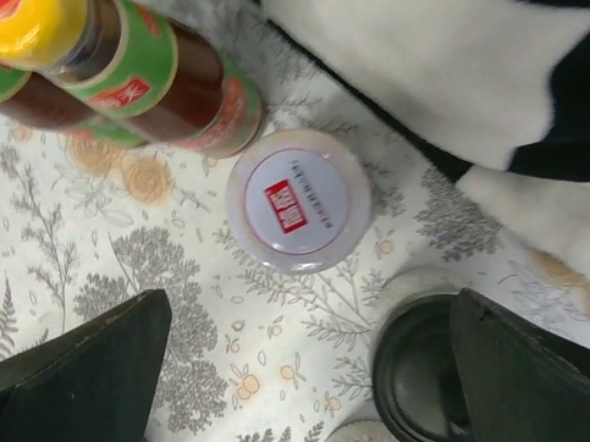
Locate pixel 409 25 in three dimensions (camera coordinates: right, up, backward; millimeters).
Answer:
(42, 72, -192)

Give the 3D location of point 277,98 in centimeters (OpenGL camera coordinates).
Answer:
(-1.0, 7.3, -31.6)

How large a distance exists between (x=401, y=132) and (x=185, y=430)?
225 millimetres

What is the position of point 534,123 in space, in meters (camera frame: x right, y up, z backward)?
(0.102, 0.041, -0.223)

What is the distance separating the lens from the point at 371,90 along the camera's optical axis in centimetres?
26.6

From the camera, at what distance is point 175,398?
1.086 feet

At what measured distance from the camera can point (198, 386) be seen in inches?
12.94

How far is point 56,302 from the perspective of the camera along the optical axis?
0.343 metres

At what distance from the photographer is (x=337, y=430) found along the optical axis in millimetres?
314

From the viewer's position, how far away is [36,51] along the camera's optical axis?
0.450ft

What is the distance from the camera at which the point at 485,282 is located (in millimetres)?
299

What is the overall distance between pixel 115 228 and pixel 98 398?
0.249 metres

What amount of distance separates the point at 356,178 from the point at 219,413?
191mm

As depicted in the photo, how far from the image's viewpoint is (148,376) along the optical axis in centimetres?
12.9

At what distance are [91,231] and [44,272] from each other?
0.042 meters

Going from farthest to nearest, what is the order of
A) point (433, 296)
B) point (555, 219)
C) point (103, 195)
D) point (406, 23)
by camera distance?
point (103, 195) → point (555, 219) → point (433, 296) → point (406, 23)

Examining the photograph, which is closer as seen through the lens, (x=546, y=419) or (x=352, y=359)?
(x=546, y=419)

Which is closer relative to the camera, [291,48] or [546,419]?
[546,419]

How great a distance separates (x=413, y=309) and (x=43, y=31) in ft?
0.513

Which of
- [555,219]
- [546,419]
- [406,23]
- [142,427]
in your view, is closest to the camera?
[546,419]

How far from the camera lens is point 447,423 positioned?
0.194m

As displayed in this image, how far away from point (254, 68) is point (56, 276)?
7.17 inches

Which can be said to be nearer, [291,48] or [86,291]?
[291,48]
